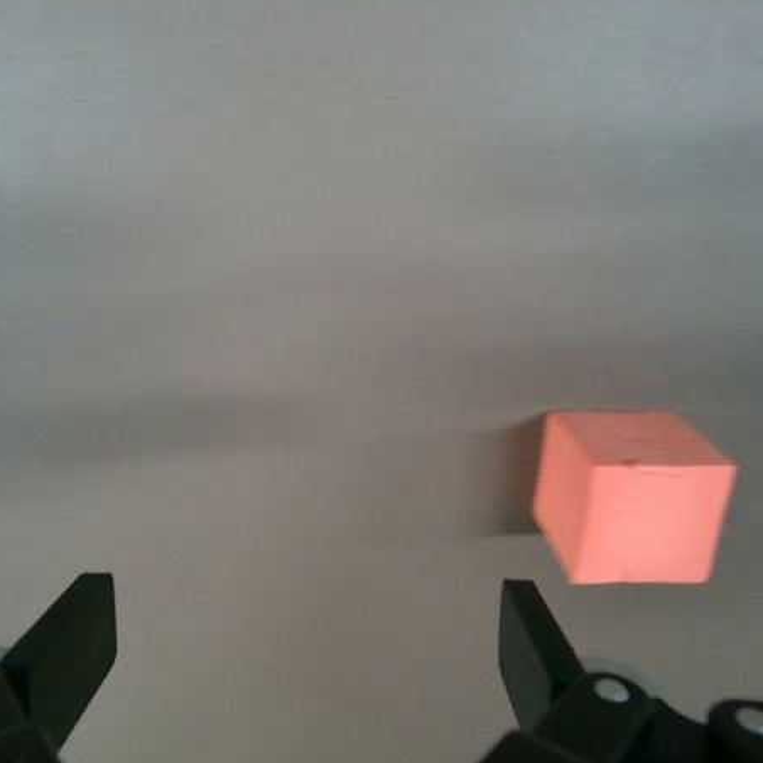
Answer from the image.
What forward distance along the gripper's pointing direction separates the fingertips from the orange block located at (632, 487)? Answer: Around 110 mm.
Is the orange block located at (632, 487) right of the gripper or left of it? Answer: Right.
